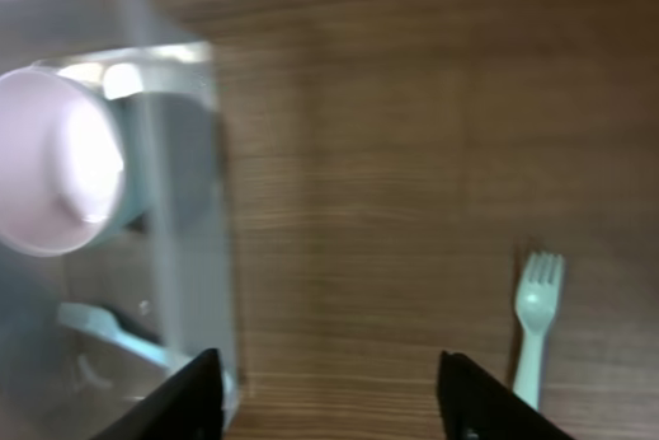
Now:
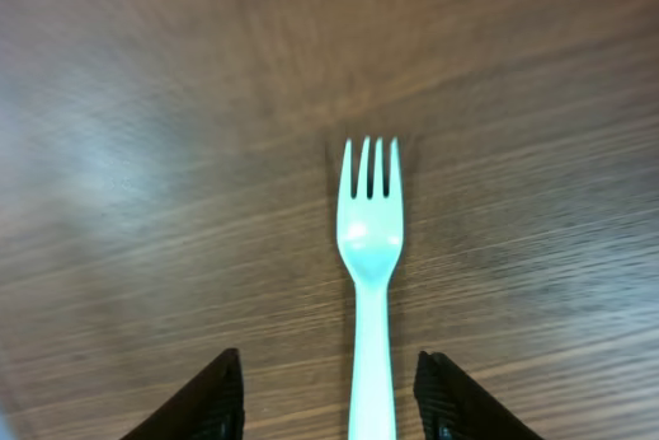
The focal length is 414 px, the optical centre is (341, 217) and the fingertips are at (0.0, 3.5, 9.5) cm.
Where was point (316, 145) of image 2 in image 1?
[510, 244]
